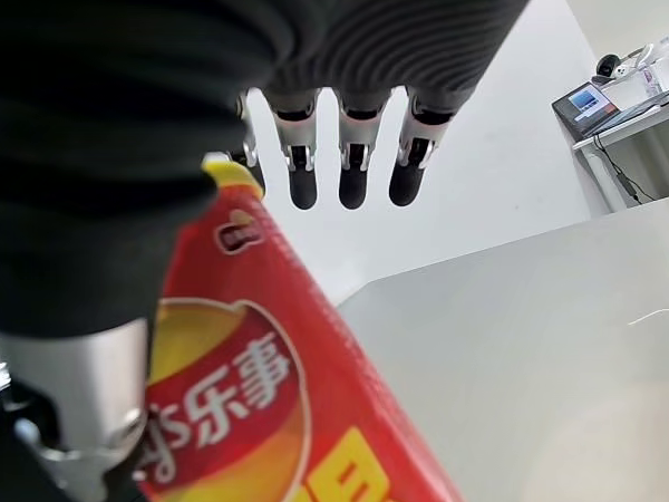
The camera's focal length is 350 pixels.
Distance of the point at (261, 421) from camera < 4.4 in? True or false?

true

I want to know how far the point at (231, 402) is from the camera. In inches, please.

Approximately 3.0 in.

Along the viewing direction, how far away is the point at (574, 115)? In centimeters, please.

Looks like 150.3 cm.

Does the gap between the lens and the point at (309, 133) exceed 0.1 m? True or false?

true

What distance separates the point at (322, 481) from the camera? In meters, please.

The camera is 0.073 m from the point at (322, 481).

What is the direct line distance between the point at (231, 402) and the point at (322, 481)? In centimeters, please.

Just about 2.6 cm.

